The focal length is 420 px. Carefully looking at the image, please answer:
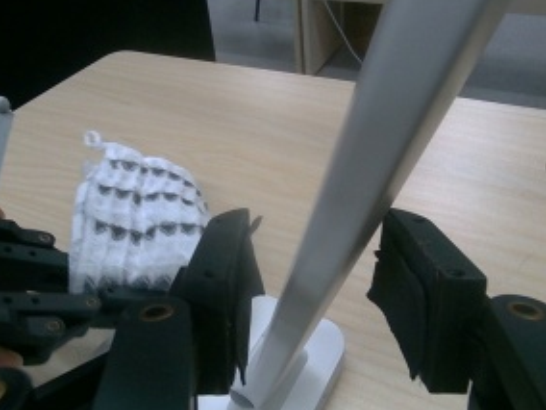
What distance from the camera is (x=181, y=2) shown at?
77.2 centimetres

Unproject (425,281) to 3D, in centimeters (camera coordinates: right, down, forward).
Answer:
(2.8, 1.4, 7.6)

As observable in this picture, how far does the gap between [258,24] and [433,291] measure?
2361 millimetres

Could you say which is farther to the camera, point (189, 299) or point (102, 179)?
point (102, 179)

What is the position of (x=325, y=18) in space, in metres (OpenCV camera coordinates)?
(0.222, -0.780, 1.757)

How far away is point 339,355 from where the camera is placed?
20.6cm

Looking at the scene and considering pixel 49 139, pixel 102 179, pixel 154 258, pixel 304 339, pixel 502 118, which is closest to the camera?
pixel 304 339

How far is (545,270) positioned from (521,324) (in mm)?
228

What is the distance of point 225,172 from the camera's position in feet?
1.151

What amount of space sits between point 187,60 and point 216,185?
0.818 ft

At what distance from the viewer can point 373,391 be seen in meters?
0.208

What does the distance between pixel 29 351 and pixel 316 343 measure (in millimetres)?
129

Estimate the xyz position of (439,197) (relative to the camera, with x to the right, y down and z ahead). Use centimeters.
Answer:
(12.2, -0.6, 30.4)

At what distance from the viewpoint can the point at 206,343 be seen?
7.2 centimetres

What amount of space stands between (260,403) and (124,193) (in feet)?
0.449

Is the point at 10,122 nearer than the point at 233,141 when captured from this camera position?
Yes

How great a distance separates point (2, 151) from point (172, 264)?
0.310ft

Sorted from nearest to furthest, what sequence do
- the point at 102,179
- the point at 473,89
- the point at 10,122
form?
the point at 10,122 < the point at 102,179 < the point at 473,89

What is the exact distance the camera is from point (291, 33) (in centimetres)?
209.6

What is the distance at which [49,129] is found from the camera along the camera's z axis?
0.432 meters

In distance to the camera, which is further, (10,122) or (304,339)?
(10,122)

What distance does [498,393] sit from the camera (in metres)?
0.065

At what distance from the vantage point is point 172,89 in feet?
1.531
